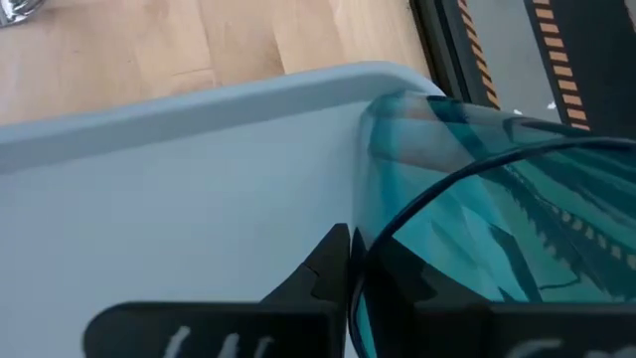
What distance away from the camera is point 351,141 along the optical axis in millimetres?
230

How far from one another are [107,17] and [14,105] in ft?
0.252

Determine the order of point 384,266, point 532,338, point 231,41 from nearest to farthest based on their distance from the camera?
point 532,338 → point 384,266 → point 231,41

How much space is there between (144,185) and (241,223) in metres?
0.064

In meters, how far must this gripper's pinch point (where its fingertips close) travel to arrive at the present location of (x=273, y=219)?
0.111

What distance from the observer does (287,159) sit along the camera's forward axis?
0.219 metres

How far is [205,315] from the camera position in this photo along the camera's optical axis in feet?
0.112

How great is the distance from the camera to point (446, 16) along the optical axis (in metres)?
0.238

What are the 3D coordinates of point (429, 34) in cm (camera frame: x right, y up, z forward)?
(8.3, 10.9, 23.9)

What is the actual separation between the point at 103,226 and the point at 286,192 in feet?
0.368

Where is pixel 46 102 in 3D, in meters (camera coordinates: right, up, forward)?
(-0.165, 0.047, 0.191)

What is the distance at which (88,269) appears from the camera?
0.613ft

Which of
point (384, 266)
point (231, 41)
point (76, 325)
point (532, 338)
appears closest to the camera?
point (532, 338)

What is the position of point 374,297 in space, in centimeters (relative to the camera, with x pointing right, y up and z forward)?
(1.4, -3.0, 8.1)

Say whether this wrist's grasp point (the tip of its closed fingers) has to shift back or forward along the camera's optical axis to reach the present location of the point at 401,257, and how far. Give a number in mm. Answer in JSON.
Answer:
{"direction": "back", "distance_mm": 32}

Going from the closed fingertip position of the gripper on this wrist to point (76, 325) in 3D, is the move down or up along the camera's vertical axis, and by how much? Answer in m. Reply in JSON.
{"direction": "down", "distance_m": 0.065}

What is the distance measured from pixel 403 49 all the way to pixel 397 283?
221 mm

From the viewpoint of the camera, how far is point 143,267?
0.633 feet

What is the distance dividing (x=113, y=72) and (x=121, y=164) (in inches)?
2.34

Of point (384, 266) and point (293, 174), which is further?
point (293, 174)

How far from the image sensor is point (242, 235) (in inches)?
8.16

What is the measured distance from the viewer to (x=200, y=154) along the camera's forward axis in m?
0.207

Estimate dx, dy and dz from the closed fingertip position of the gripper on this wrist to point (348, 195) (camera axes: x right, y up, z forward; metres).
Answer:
(0.010, 0.008, 0.114)

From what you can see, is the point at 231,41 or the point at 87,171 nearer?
the point at 87,171

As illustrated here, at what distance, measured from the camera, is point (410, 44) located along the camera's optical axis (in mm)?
245

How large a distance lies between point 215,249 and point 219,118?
0.271ft

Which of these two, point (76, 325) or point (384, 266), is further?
point (76, 325)
